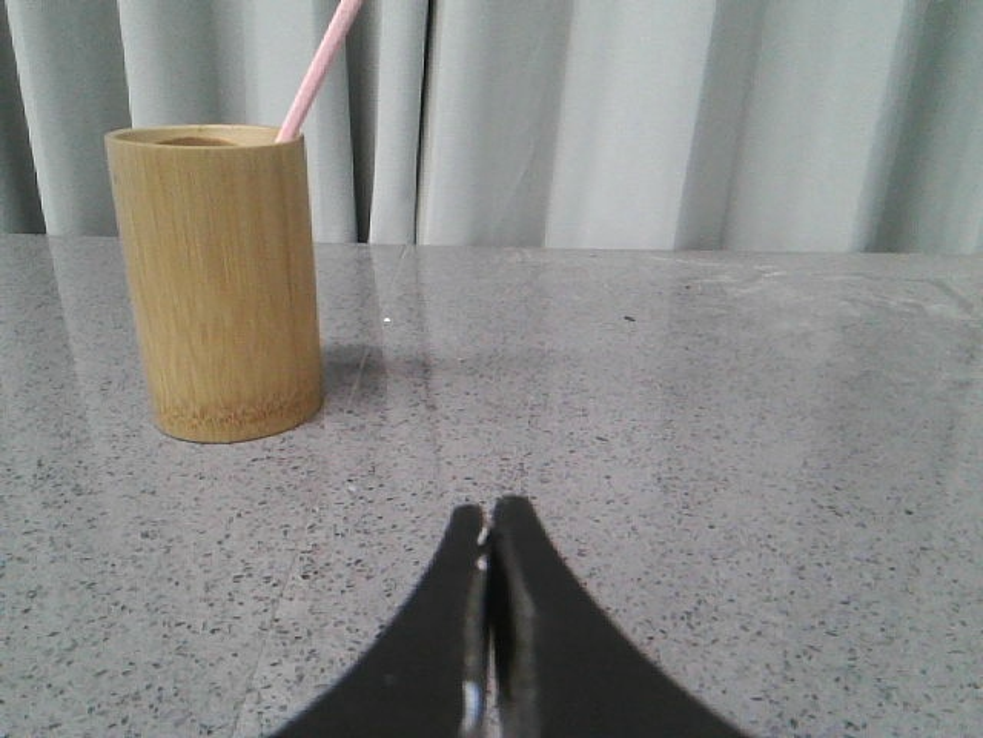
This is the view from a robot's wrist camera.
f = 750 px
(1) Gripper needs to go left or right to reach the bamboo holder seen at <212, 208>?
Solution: I'd say left.
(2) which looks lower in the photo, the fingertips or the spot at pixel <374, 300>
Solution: The fingertips are lower in the photo.
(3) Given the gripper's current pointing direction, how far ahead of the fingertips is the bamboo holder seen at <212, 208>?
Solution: 7.8in or so.
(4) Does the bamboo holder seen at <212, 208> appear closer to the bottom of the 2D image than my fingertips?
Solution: No.
